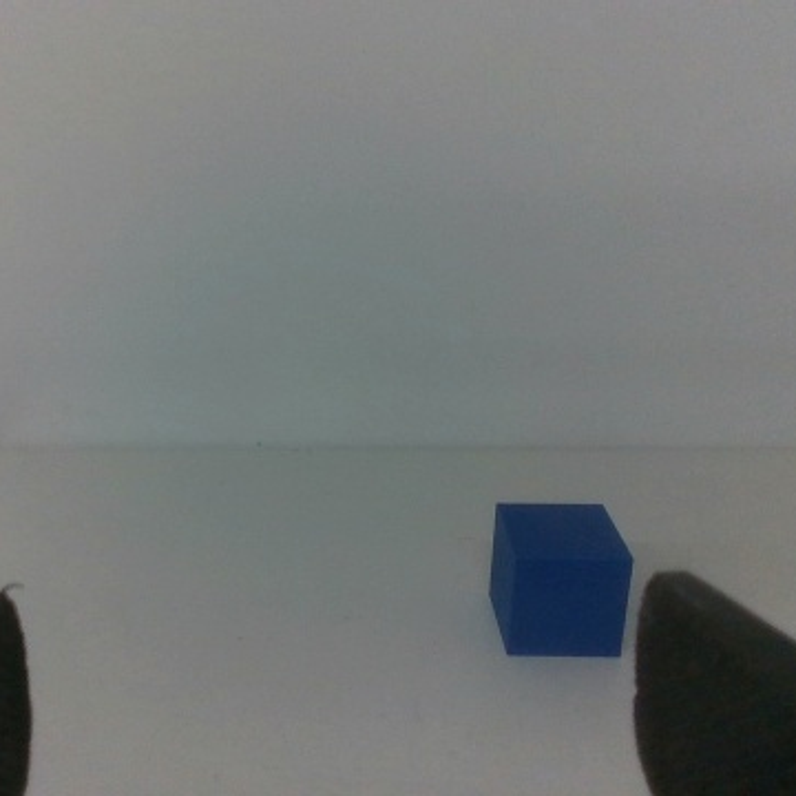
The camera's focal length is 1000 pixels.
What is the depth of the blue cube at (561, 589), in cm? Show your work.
Real size ≈ 6.9 cm
Endpoints: (561, 505), (561, 655)
Apparent size = 655 - 505 = 150 px
Depth = focal length × real size / apparent size = 1000 × 6.9 / 150 = 46.0 cm
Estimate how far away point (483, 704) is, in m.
0.420
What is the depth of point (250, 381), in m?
0.638
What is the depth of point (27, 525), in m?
0.562
